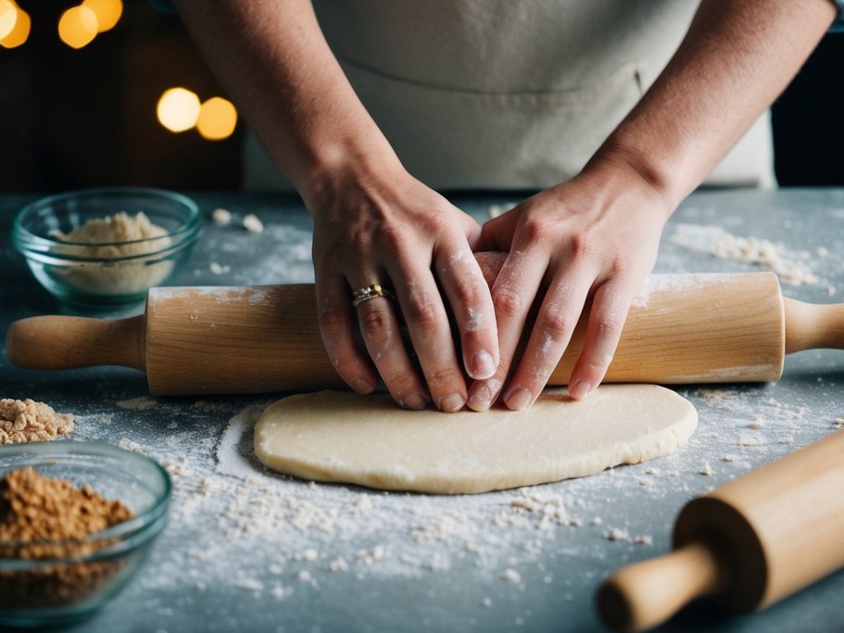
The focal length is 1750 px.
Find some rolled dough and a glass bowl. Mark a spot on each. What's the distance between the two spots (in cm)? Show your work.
Rolled dough: at (471, 438), depth ≈ 79.2 cm
Glass bowl: at (105, 258), depth ≈ 90.6 cm
Difference across the image ≈ 20.7 cm
Depth difference = 90.6 - 79.2 = 11.4 cm
Straight-line distance = sqrt(difference across the image^2 + depth difference^2) = sqrt(20.7^2 + 11.4^2) = 23.6 cm
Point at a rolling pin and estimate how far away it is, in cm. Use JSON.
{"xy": [296, 348], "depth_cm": 83.9}
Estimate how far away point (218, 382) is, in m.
0.837
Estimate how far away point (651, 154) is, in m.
0.890
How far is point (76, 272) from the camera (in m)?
0.909
